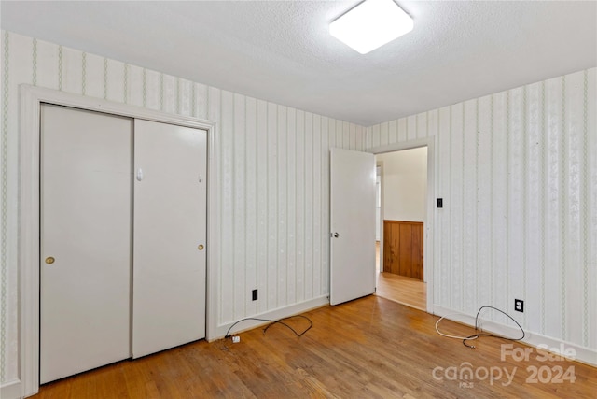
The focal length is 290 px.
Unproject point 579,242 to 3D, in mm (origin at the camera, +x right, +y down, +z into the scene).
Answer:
(2262, 345, 2322)

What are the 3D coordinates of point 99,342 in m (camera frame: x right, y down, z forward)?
(-1.49, 1.07, 2.17)

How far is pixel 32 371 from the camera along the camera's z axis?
74.0 inches

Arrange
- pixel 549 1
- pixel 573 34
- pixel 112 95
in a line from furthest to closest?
1. pixel 112 95
2. pixel 573 34
3. pixel 549 1

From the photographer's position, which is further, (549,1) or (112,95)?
(112,95)

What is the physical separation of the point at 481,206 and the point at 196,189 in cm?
277

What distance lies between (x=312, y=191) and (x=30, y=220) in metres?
2.49

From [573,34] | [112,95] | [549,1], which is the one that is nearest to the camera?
[549,1]

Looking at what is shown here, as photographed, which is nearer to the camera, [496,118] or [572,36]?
[572,36]

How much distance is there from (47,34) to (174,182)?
1.23 m

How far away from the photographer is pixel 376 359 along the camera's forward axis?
234 centimetres

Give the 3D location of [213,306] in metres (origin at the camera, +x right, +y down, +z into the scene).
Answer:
(-0.78, 0.99, 2.65)

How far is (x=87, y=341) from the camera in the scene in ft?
6.95

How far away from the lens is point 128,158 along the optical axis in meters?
2.29

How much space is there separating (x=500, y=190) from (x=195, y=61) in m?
2.92

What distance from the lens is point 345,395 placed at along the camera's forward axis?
1902 mm

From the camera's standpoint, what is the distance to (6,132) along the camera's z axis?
1.80 m

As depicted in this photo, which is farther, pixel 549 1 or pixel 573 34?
pixel 573 34

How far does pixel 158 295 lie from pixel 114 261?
45 cm

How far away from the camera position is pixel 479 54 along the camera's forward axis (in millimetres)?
2049

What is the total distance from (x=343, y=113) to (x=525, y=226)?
2.15m

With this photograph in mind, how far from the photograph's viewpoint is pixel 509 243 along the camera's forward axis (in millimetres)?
2695

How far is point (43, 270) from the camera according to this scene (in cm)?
196
